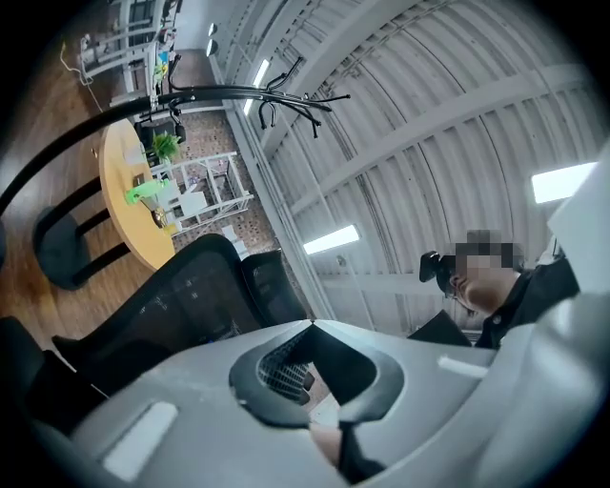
> Give the pixel coordinates of a chair.
<182, 296>
> Would you say the surface at <385, 265> lies more than 10 feet from where the camera is? Write 1 for yes and 0 for no.
0
